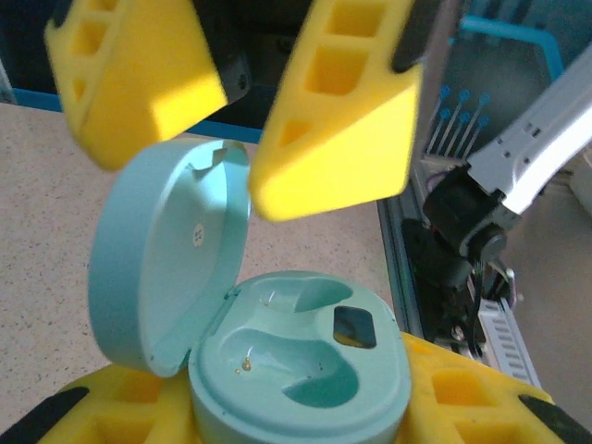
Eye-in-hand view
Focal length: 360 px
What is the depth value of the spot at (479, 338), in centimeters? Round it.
I'd estimate 40 cm.
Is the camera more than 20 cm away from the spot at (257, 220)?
yes
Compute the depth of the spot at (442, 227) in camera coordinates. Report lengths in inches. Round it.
Depth: 15 in.
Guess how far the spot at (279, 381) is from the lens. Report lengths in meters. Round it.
Somewhere near 0.06 m.
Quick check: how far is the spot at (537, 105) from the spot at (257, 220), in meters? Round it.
Around 0.34 m, point to point.
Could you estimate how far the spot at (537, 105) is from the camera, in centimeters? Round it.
Depth: 33 cm.
